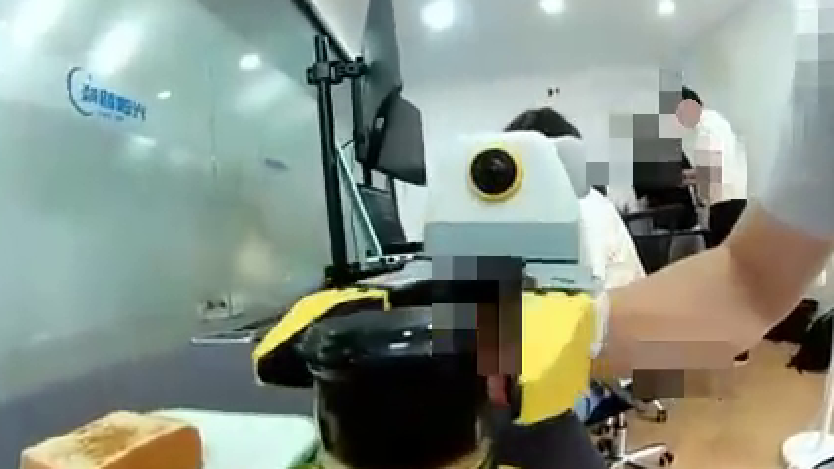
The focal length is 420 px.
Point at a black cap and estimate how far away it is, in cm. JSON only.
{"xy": [405, 399], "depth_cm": 7.4}
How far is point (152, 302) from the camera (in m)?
0.808
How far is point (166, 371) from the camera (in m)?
0.554
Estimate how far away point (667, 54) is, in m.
2.328
